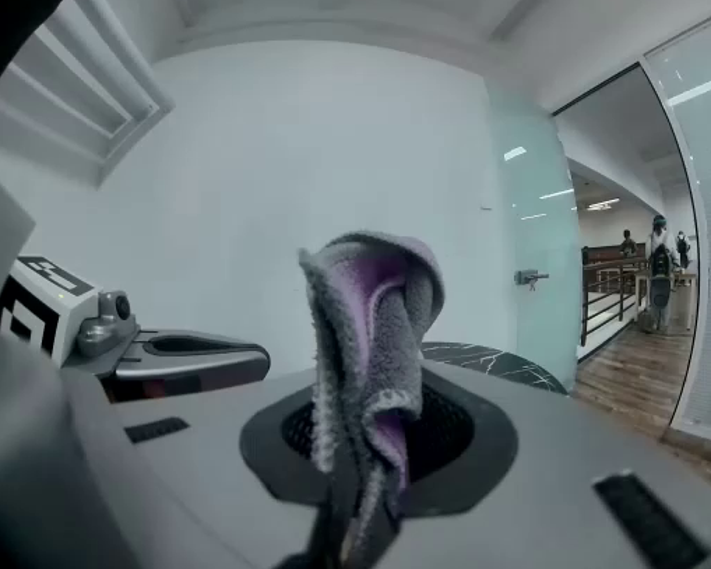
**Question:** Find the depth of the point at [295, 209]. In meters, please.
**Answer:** 0.891 m.

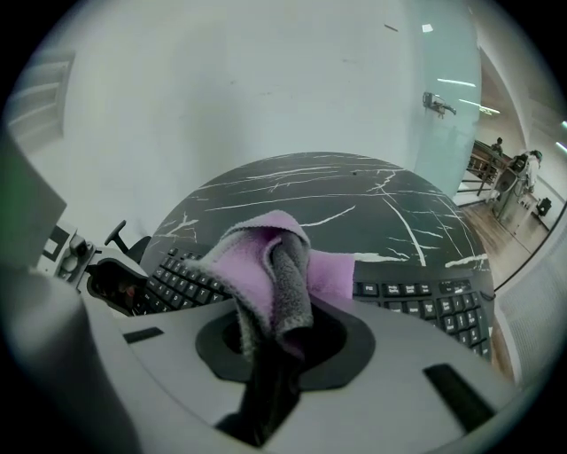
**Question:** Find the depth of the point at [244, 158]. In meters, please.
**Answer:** 0.571 m.

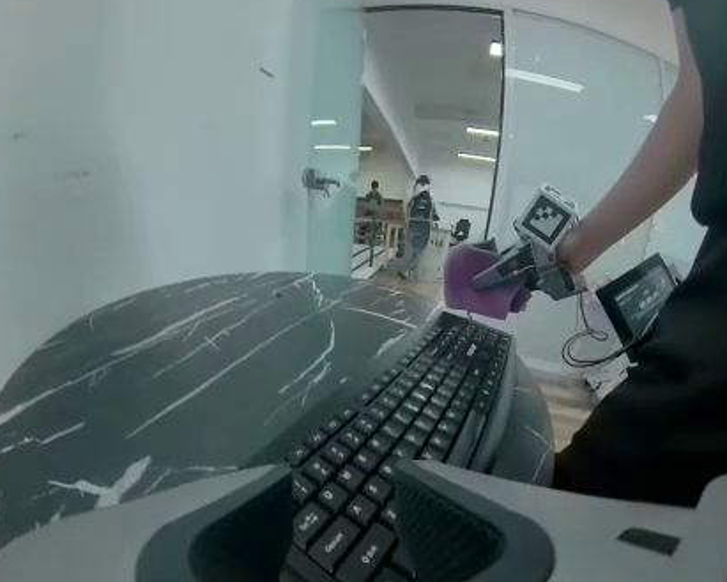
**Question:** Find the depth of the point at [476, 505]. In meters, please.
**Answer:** 0.063 m.

